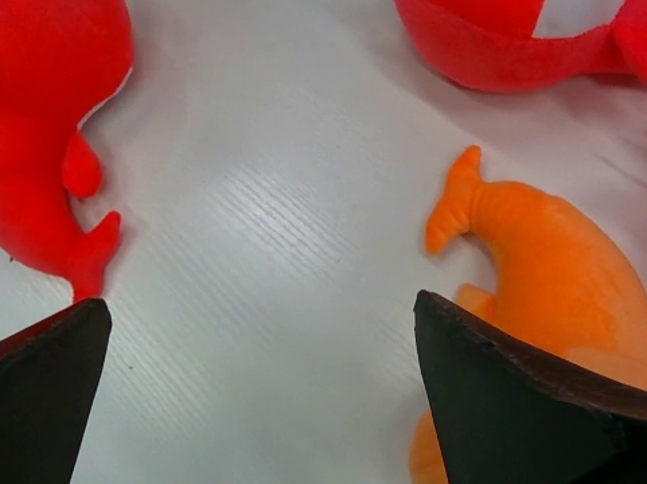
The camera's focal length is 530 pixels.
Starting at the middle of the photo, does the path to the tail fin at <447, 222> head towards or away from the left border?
Away from
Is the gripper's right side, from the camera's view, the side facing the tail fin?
Yes
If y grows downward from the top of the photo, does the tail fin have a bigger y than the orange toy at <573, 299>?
No
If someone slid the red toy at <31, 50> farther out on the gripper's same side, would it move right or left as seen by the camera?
Left
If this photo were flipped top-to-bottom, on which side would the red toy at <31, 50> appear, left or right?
Left
